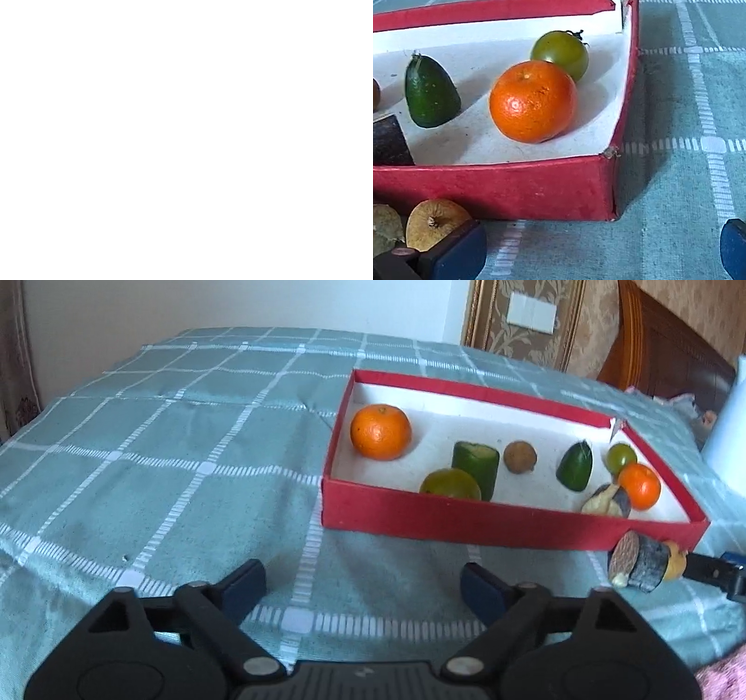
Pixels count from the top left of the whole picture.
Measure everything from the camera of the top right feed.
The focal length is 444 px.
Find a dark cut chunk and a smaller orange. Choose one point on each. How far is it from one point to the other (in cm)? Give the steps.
Dark cut chunk: pixel (374, 143), depth ≈ 18.3 cm
Smaller orange: pixel (533, 101), depth ≈ 20.8 cm
Difference across the image ≈ 7.4 cm
Depth difference = 20.8 - 18.3 = 2.5 cm
Distance = √(difference across the image² + depth difference²) = √(7.4² + 2.5²) = 7.8 cm
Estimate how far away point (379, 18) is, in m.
0.331
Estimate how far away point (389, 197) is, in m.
0.171
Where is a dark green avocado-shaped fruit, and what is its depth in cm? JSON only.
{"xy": [432, 94], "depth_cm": 23.6}
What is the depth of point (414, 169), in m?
0.162
